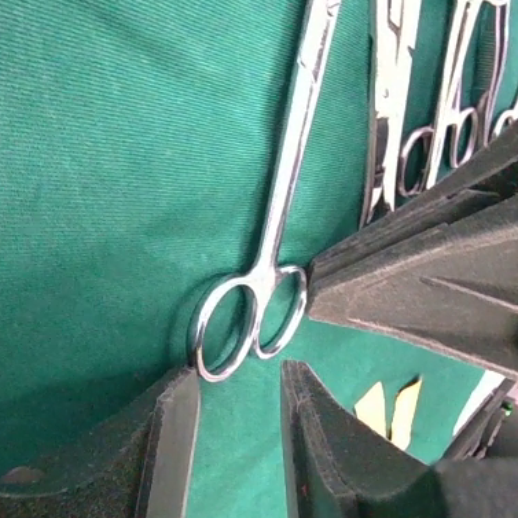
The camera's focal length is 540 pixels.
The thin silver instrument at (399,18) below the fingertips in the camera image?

no

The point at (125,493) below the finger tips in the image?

yes

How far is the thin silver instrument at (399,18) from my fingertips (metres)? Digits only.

0.114

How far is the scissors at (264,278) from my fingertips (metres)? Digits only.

0.028

